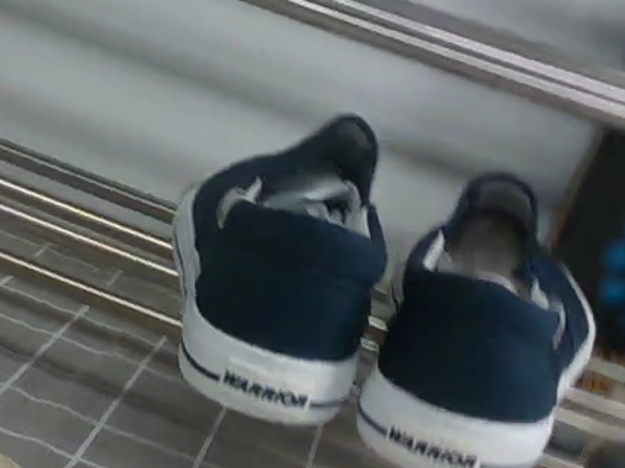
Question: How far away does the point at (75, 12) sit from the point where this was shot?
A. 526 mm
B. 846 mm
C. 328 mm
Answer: B.

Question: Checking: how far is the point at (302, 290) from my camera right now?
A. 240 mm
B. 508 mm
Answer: B.

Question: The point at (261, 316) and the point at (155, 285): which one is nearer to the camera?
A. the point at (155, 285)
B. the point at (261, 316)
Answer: B.

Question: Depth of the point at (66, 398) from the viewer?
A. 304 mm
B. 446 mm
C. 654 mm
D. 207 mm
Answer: C.

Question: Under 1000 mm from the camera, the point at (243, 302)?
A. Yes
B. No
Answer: A.

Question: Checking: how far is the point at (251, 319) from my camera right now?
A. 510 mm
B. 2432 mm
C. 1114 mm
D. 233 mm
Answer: A.

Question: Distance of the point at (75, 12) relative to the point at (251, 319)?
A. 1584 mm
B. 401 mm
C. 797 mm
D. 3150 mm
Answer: B.

